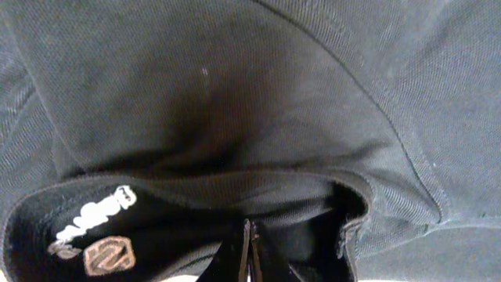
| distance from fingertips to the dark fabric @ (345, 88) | 6.8 cm |
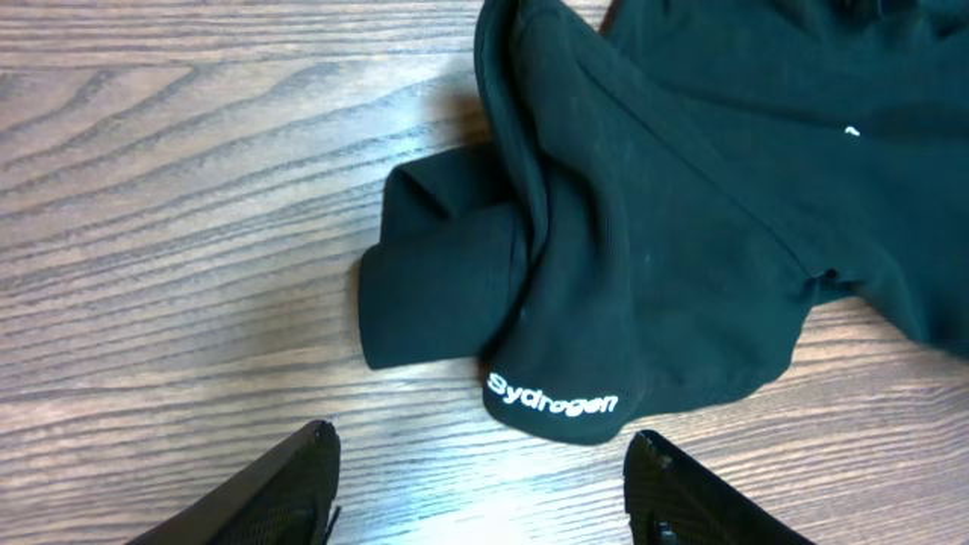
| distance from fingertips to the dark fabric @ (712, 186) | 15.8 cm |
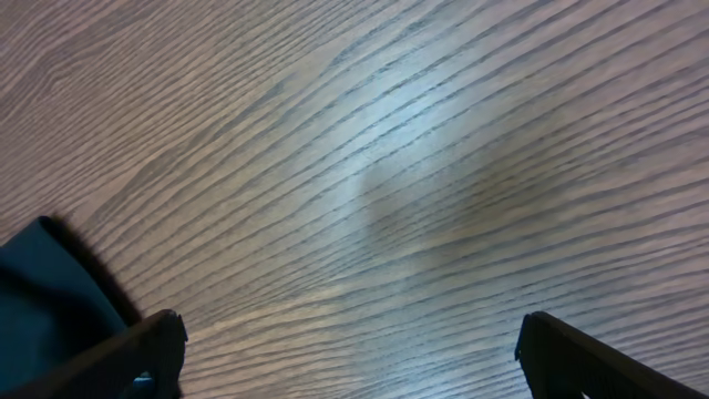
| distance from fingertips to the dark fabric @ (60, 316) | 30.1 cm |
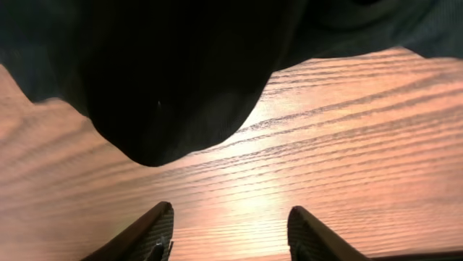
| distance from fingertips to the dark fabric @ (160, 65) | 7.4 cm |
